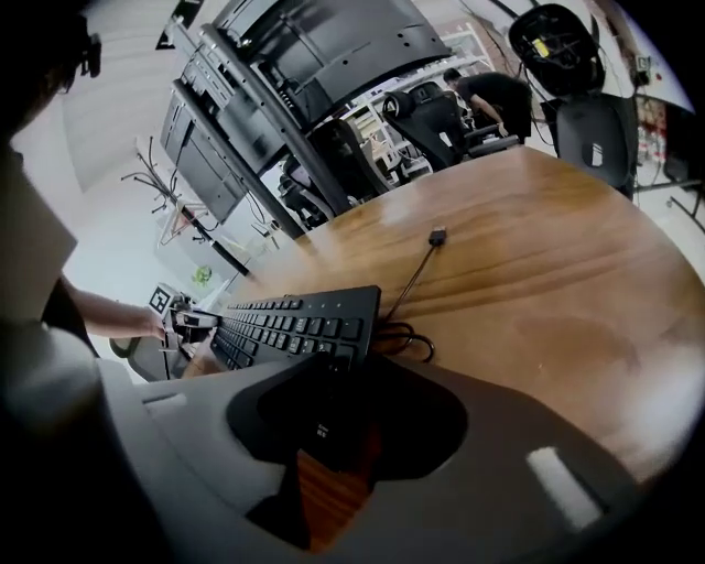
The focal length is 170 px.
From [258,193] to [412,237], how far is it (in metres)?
0.498

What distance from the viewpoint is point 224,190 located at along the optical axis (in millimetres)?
575

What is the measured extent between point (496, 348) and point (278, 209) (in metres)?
0.595

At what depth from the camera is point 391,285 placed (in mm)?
170

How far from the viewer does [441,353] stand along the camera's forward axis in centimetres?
10.2

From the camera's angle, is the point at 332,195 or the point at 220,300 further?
the point at 220,300

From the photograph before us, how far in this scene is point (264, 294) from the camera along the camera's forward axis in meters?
0.382

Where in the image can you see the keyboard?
(292, 321)

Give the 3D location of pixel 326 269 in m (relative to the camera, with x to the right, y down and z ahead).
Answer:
(-0.046, -0.015, 0.279)

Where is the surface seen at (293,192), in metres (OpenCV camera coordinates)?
(-0.857, -1.221, 2.135)

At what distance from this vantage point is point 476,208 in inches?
6.63

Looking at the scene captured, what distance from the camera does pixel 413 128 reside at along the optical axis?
0.701 metres

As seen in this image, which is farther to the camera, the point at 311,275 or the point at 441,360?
the point at 311,275

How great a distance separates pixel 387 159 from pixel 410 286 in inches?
89.13

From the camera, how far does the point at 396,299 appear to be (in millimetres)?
156

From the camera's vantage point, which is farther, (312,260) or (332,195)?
(332,195)

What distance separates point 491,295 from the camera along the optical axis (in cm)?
10.4

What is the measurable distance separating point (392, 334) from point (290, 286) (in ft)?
0.816
